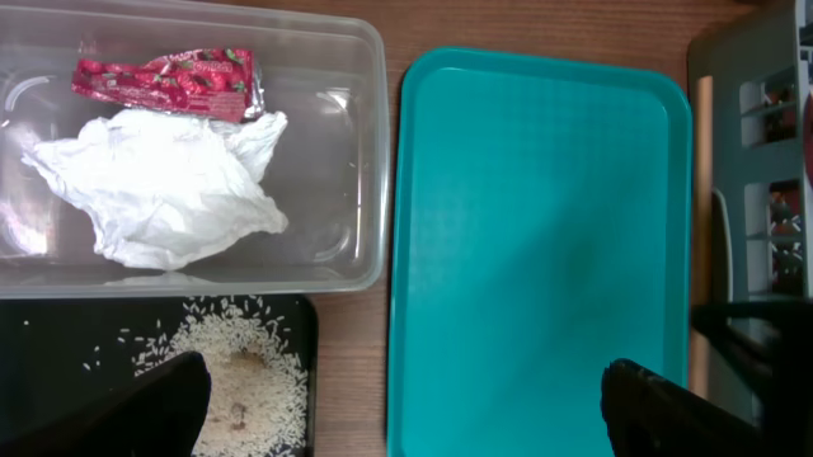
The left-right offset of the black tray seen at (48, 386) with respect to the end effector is 292 millimeters left.
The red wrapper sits 316 millimeters from the gripper's fingertips.
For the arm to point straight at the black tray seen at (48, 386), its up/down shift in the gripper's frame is 189 millimeters down.
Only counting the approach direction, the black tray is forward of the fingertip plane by 171 millimeters.
